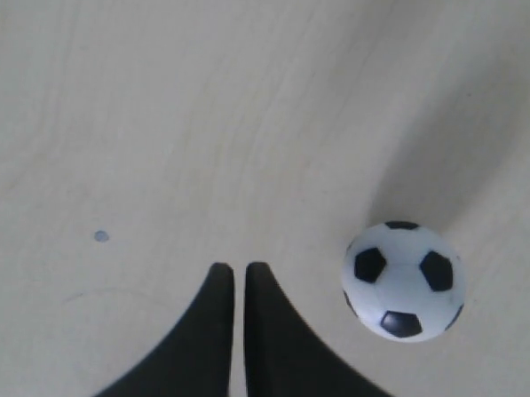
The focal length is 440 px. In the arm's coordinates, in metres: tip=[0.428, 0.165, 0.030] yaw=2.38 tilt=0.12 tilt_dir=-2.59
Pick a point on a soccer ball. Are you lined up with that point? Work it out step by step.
Soccer ball: at (404, 285)
Spot straight below the gripper: (238, 248)
Gap right in the image ≈ 0.043 m
Gap up in the image ≈ 0.005 m (measured parallel to the ground, though from here the point appears below the landing spot)
Image right, in the arm's axes = (cos(yaw), sin(yaw)) = (cos(2.38), sin(2.38)) = (-0.724, 0.690)
Image up, in the arm's axes = (-sin(yaw), cos(yaw)) = (-0.690, -0.724)
Move = gap right * image right + gap up * image up = 0.043 * (-0.724, 0.690) + 0.005 * (-0.690, -0.724) = (-0.035, 0.026) m
New position = tip + move = (0.428, 0.165) + (-0.035, 0.026) = (0.393, 0.191) m
Distance to move = sqrt((-0.035)^2 + 0.026^2) = 0.044 m
Lined up (within 0.02 m)? 0.044 >= 0.02, so no
